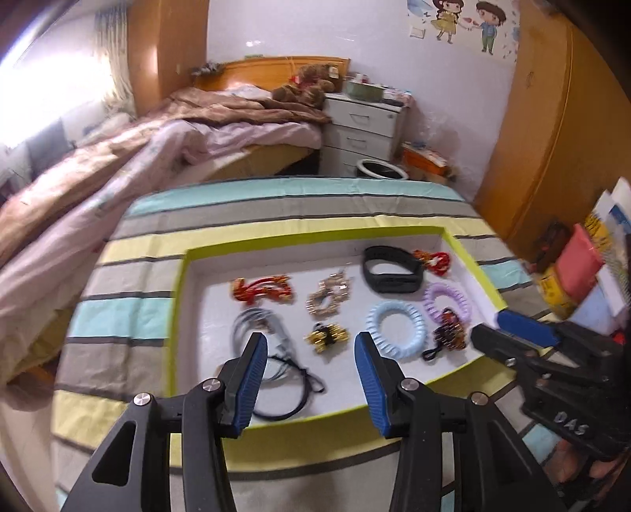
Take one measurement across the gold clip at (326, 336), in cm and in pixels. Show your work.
Physical size ~ 1.8 cm
Edges: (321, 323), (331, 346)
Apparent size = sqrt((331 - 321)**2 + (346 - 323)**2) = 25 px
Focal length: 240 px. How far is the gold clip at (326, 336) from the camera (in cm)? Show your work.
Distance = focal length * physical size / apparent size = 240 * 1.8 / 25 = 17.3 cm
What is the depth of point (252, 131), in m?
0.805
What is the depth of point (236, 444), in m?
0.124
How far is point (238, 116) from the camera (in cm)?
82.2
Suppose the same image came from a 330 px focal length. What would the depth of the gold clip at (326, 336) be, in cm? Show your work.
Distance = focal length * physical size / apparent size = 330 * 1.8 / 25 = 23.8 cm
